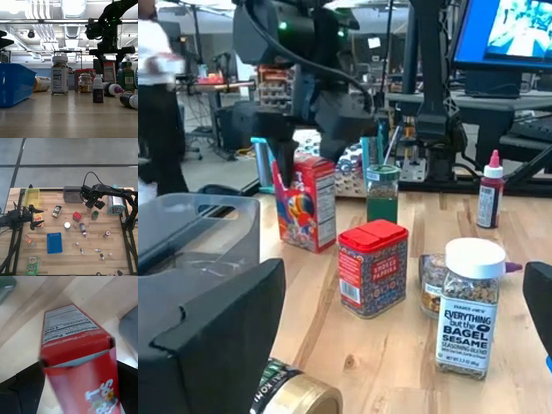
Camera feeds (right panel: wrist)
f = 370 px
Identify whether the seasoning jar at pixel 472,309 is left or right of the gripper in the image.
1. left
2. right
2.
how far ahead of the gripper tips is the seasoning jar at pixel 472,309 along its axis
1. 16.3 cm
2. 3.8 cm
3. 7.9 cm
1.
